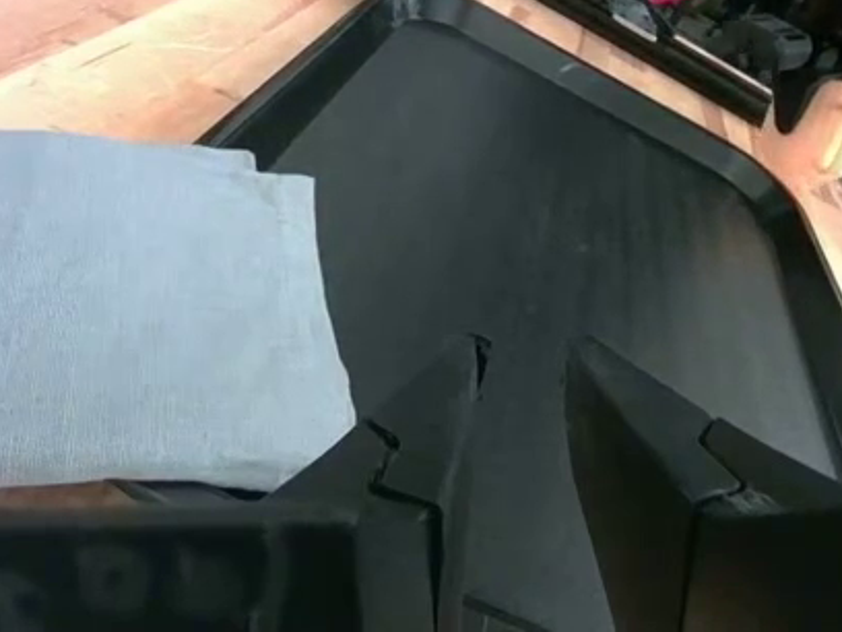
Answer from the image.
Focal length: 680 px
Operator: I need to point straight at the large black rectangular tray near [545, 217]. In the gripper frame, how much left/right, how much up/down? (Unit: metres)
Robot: Move 0.030 m right and 0.051 m down.
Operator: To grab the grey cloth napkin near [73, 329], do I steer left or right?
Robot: Left, as far as I can tell.
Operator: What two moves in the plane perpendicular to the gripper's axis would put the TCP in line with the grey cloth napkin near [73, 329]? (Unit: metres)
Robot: Move the gripper 0.120 m left and 0.026 m down.
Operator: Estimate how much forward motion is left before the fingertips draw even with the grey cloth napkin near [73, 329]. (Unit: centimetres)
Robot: About 7.0 cm.
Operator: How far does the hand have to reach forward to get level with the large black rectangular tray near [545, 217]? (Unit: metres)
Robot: Approx. 0.257 m.
